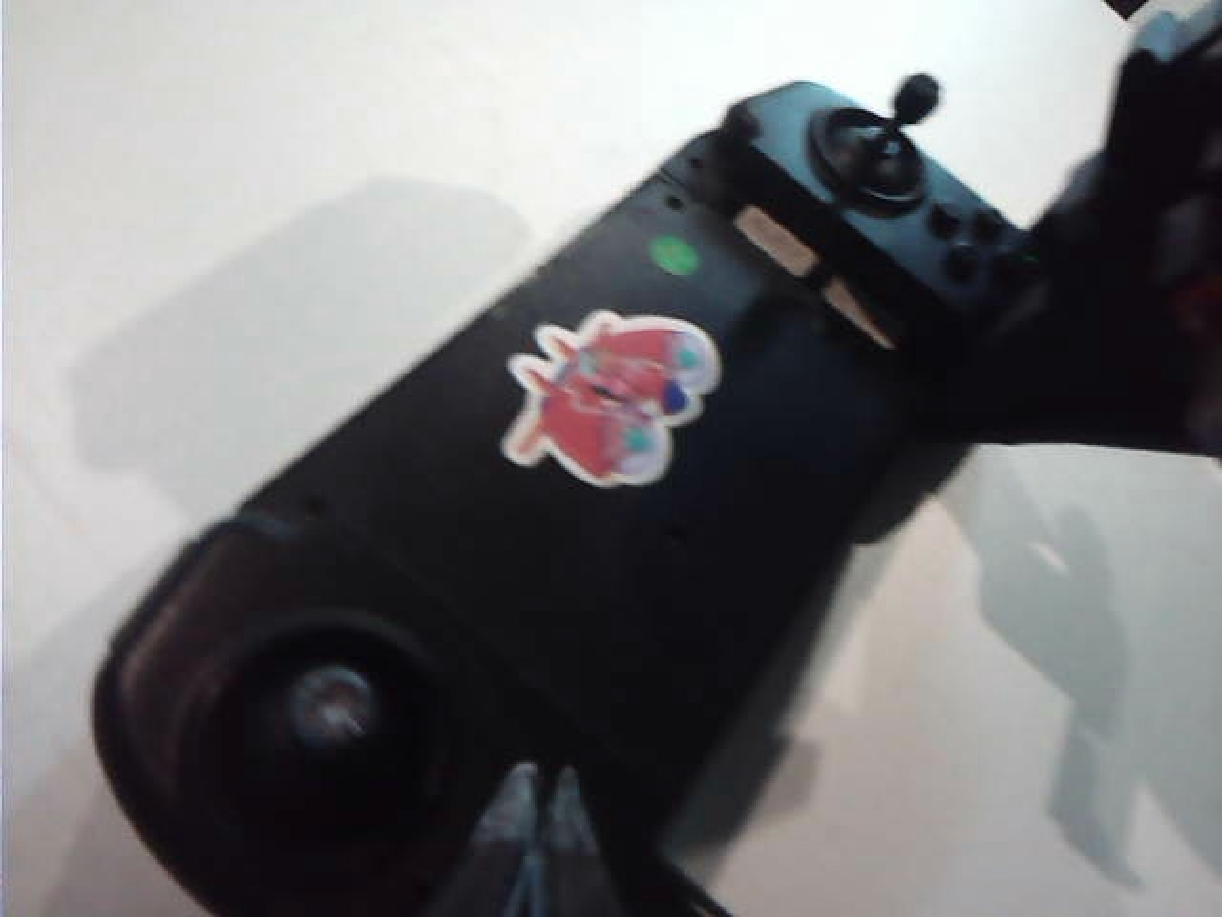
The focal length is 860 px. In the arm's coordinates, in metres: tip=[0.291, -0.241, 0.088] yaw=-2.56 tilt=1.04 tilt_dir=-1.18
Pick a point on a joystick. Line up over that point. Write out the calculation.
Joystick: pixel (327, 707)
Spot straight below the gripper: (451, 852)
Error right in the image ≈ -0.024 m
Error up in the image ≈ 0.012 m
Image right, in the arm's axes = (cos(yaw), sin(yaw)) = (cos(-2.56), sin(-2.56)) = (-0.836, -0.549)
Image up, in the arm's axes = (-sin(yaw), cos(yaw)) = (0.549, -0.836)
Move = error right · image right + error up · image up = -0.024 · (-0.836, -0.549) + 0.012 · (0.549, -0.836) = (0.027, 0.003) m
Goal = tip + move = (0.291, -0.241) + (0.027, 0.003) = (0.318, -0.238) m
Distance to move = √(0.027² + 0.003²) = 0.027 m
Lined up already (within 0.02 m)? 0.027 ≥ 0.02, so no
